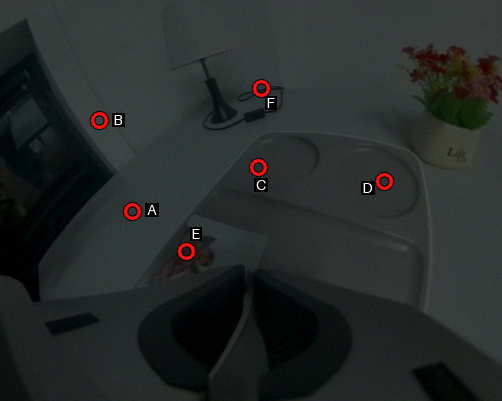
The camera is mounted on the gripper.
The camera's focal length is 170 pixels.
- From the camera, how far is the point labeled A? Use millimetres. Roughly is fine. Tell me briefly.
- Depth: 331 mm.
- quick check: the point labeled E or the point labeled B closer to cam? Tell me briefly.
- The point labeled E is the nearer one.
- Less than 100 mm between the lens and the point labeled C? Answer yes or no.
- no
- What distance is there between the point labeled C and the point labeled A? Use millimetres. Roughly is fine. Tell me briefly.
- About 317 mm apart.
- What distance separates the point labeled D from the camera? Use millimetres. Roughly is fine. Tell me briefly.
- Approximately 125 mm.
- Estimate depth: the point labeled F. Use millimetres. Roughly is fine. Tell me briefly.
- It's roughly 627 mm from the lens.
